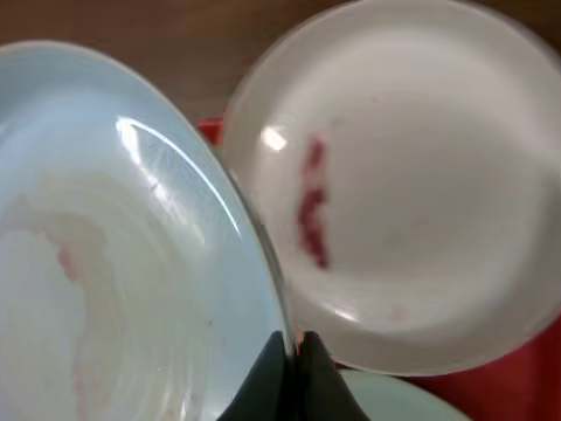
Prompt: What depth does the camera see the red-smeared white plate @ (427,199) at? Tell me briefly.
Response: The camera is 19.5 centimeters from the red-smeared white plate @ (427,199).

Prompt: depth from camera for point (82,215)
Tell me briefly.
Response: Point (82,215) sits about 12.3 centimeters away.

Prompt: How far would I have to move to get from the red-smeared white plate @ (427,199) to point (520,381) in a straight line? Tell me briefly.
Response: They're about 10.1 centimeters apart.

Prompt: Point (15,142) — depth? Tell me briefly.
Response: Roughly 13.2 centimeters from the viewpoint.

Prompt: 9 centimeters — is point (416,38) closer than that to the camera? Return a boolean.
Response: False

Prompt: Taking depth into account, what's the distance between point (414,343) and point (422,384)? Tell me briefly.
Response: It's about 2.5 centimeters.

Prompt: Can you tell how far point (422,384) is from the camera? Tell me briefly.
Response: 20.3 centimeters or so.

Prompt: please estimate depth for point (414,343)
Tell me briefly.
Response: It's 20.0 centimeters away.

